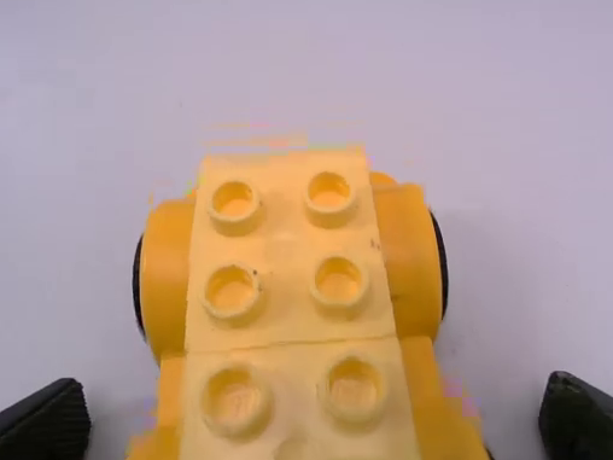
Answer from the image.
Compute the depth of the spot at pixel 503,147 in camera coordinates.
Options: 5 inches | 3 inches
5 inches
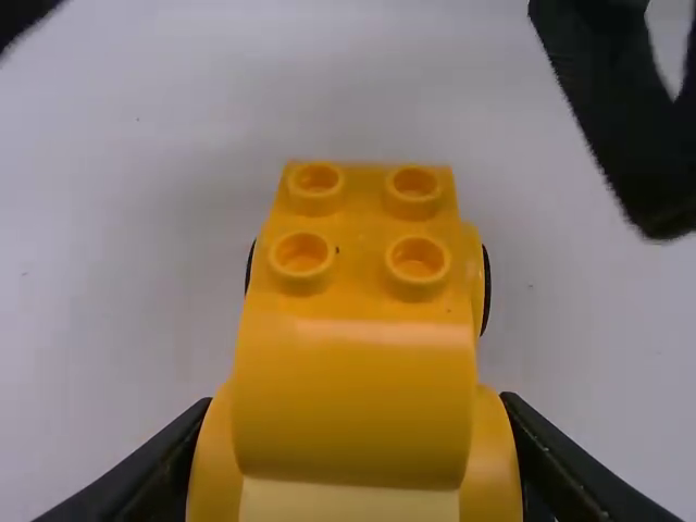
Compute the depth of the spot at pixel 676,320 in camera coordinates.
Options: 5 inches | 3 inches
5 inches
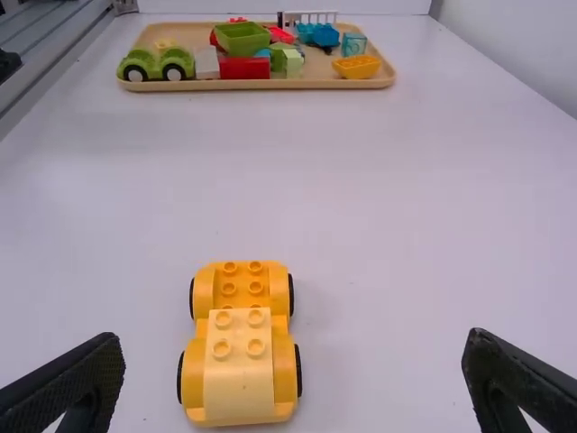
Compute the depth of the spot at pixel 76,311 in camera coordinates.
Options: 5 inches | 15 inches | 9 inches | 3 inches
9 inches
